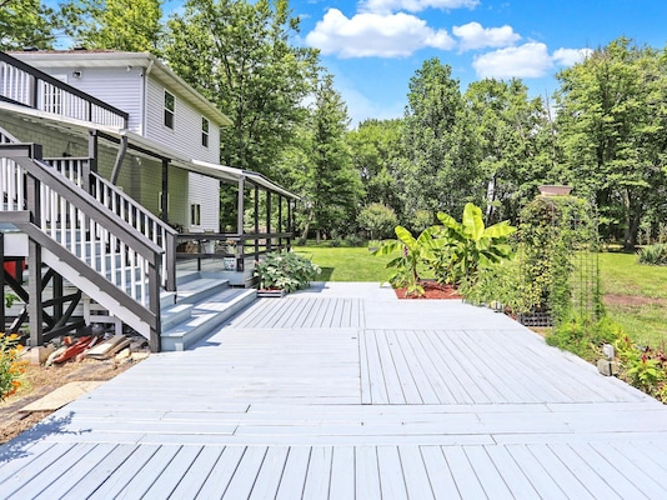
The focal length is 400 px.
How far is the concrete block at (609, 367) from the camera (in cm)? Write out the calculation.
Edges: (596, 367), (619, 367)
Actual size ≈ 24.9 cm
Apparent size = 619 - 596 = 23 px
Depth = focal length · actual size / apparent size = 400 · 24.9 / 23 = 433.0 cm
